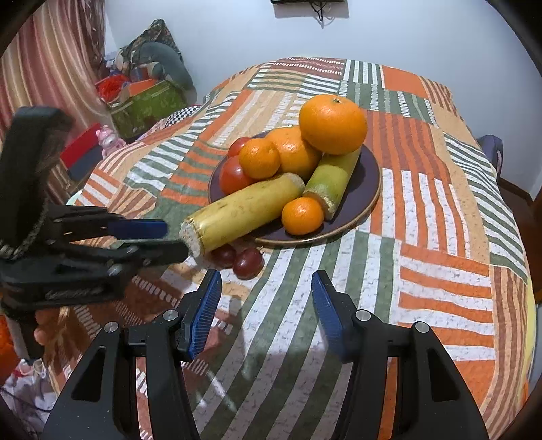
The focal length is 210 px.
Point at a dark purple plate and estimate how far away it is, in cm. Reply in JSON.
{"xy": [364, 188], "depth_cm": 18.5}
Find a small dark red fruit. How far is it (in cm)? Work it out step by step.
Pixel: (249, 262)
Edge pixels: (234, 272), (262, 256)
Apparent size = √((262 − 234)² + (272 − 256)²) = 32 px
True size ≈ 2.5 cm
Distance = focal length × true size / apparent size = 210 × 2.5 / 32 = 16.4 cm
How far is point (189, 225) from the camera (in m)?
0.146
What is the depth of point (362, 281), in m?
0.139
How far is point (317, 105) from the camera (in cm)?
15.9
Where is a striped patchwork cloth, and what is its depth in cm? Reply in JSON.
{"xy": [437, 254], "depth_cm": 13.7}
